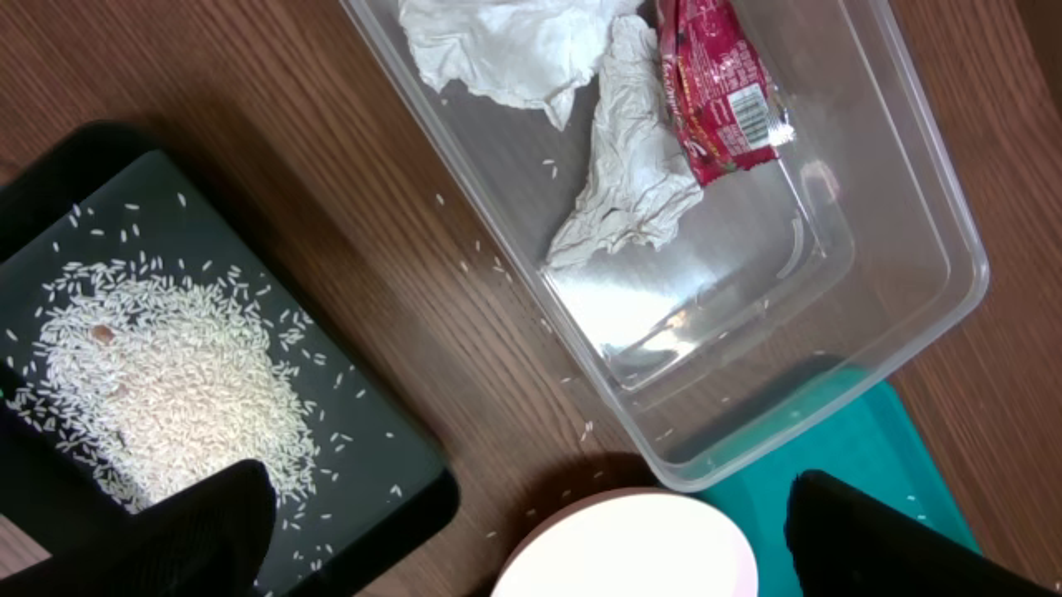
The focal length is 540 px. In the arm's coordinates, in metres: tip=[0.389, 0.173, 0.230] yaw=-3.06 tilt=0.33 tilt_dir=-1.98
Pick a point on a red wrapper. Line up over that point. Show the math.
Red wrapper: at (717, 80)
Spot straight below the gripper: (468, 290)
Offset right in the picture ≈ 0.129 m
Offset up in the picture ≈ 0.117 m
Picture right, in the arm's axes = (cos(yaw), sin(yaw)) = (cos(-3.06), sin(-3.06)) = (-0.997, -0.082)
Picture up, in the arm's axes = (-sin(yaw), cos(yaw)) = (0.082, -0.997)
Move = offset right · picture right + offset up · picture up = 0.129 · (-0.997, -0.082) + 0.117 · (0.082, -0.997) = (-0.119, -0.127) m
Target = tip + move = (0.389, 0.173) + (-0.119, -0.127) = (0.270, 0.046) m
Distance to move = √((-0.119)² + (-0.127)²) = 0.174 m
Lined up before moving (within 0.02 m)? 0.174 ≥ 0.02, so no
